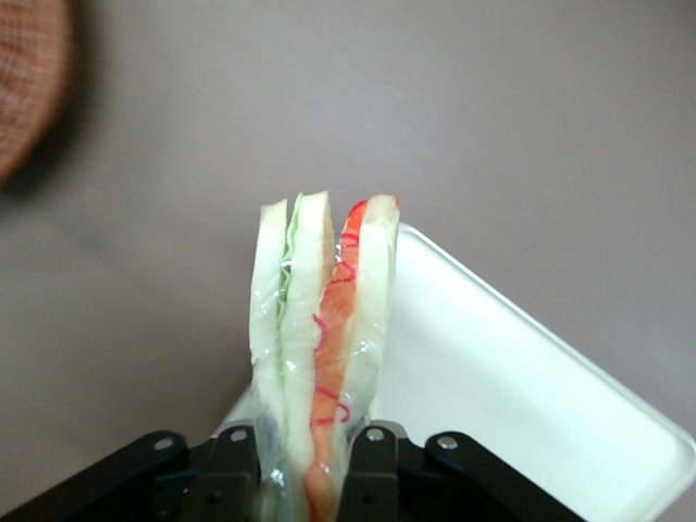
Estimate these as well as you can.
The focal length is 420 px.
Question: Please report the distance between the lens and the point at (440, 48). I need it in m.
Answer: 0.328 m

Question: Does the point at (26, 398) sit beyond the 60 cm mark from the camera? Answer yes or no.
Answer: No

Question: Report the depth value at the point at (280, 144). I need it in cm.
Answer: 34.1 cm

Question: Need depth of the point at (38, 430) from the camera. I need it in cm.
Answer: 38.6 cm

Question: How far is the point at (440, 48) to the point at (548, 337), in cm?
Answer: 25.9 cm

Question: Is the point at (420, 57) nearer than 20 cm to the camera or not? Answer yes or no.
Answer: No

